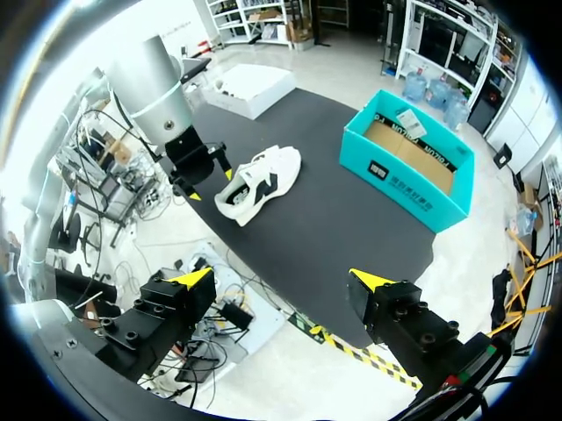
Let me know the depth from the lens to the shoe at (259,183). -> 0.479 m.
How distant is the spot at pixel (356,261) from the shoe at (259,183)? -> 0.327 m.
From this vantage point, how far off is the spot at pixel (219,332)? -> 0.930 m.
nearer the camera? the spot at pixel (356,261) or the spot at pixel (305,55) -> The spot at pixel (356,261).
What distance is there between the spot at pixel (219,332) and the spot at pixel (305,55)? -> 3.839 m.
